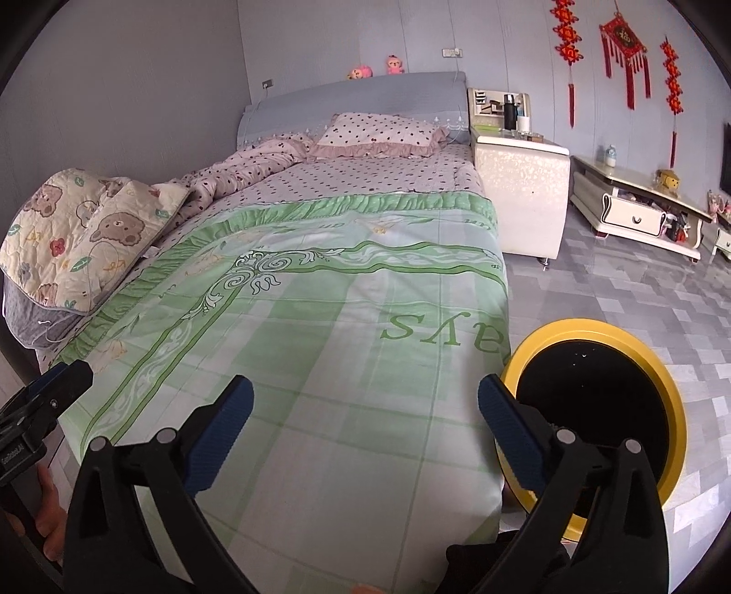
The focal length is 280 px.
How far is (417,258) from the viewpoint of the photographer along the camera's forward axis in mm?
496

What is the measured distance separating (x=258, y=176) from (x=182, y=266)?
3.305 ft

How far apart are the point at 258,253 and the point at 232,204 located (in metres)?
0.600

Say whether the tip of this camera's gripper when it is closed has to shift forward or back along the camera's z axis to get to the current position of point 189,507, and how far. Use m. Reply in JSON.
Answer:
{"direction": "back", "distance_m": 0.090}

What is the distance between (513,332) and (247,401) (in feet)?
3.355

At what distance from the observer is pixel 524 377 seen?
275mm

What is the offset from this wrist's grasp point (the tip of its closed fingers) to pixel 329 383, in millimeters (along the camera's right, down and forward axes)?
(-44, 63, 181)

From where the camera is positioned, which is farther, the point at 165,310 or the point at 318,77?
the point at 318,77

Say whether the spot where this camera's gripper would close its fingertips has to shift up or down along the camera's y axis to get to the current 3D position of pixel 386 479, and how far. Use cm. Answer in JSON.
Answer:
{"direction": "down", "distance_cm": 12.6}

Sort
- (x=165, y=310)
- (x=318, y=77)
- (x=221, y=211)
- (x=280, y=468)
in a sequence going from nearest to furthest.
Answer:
(x=280, y=468) → (x=165, y=310) → (x=221, y=211) → (x=318, y=77)

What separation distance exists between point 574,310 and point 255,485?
4.104 feet

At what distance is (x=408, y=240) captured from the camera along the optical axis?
55.4cm

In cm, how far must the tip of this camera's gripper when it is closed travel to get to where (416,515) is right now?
16.1

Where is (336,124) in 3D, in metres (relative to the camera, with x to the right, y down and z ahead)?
(-0.206, -1.150, 1.619)

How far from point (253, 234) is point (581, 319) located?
0.804 m

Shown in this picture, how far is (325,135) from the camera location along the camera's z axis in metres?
1.603

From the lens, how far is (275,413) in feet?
0.928

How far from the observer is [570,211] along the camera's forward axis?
1.760m

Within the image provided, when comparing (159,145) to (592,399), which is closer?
(592,399)

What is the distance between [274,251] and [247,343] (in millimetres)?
306

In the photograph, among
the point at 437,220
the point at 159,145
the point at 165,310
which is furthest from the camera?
the point at 159,145

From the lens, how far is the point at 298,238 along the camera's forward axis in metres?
0.661

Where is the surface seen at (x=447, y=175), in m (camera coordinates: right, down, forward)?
(0.311, -0.471, 0.988)

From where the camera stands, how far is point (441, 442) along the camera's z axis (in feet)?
0.761

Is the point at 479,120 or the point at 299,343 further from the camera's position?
the point at 479,120

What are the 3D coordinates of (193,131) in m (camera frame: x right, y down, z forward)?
(-1.425, -1.358, 1.684)

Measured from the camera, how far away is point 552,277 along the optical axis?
1.155 metres
